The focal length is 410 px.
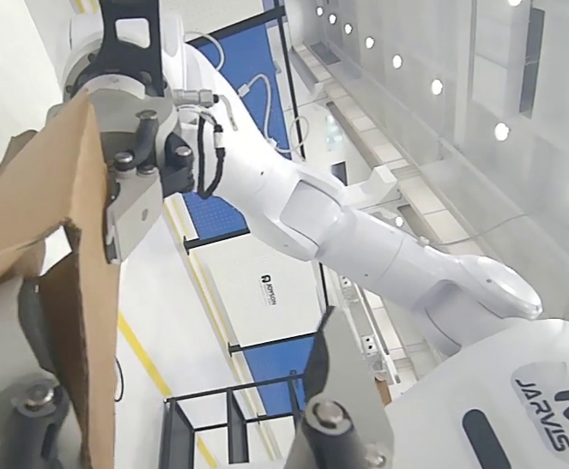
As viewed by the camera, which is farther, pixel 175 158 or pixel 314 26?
pixel 314 26

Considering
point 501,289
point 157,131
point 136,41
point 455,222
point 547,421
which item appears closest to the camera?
point 157,131

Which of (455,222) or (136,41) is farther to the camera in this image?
(455,222)

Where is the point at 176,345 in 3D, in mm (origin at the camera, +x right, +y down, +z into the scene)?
(-723, 751, 2682)

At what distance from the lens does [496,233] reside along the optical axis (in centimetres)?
534.9

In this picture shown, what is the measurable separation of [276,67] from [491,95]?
3267mm

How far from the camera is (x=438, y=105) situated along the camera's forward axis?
6.008 meters

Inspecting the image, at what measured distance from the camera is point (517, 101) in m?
4.921

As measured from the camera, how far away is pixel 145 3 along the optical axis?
0.788 ft

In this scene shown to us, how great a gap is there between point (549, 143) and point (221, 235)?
131.45 inches

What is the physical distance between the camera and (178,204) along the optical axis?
3549 millimetres

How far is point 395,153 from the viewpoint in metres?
6.691

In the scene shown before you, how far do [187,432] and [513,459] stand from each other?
2219 mm

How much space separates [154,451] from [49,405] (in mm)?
2201

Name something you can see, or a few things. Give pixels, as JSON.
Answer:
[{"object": "carton", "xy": [10, 256]}]

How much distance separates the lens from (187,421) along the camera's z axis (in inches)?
89.31

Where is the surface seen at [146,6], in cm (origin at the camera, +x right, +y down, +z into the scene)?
(-7.7, -12.9, 24.2)

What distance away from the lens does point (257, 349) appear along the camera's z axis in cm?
382.8
